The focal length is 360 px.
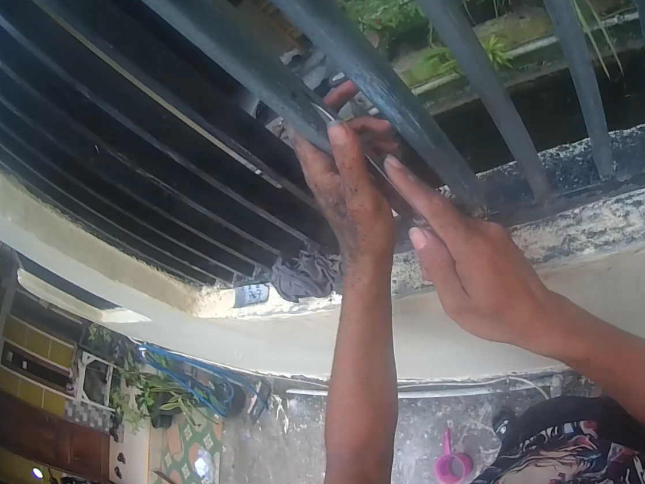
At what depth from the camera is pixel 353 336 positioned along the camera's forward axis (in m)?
0.312

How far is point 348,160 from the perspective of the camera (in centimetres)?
22.6

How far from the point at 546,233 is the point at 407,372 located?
3.639 ft

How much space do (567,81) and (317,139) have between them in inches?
54.28

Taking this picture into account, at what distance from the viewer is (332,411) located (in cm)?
34.6

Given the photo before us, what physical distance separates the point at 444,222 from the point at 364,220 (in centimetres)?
5.7

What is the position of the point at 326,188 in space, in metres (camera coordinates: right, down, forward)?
(0.003, -0.039, 0.263)

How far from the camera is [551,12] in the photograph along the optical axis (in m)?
0.866

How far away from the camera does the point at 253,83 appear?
0.221 metres

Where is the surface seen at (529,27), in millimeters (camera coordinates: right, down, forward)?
(714, -795, 956)

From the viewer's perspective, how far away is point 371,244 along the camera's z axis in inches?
10.47

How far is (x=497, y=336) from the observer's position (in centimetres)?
22.4

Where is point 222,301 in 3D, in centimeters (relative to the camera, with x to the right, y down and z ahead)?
(-19.7, 11.4, 66.0)

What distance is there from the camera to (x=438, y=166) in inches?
10.45

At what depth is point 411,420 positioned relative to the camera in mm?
1562
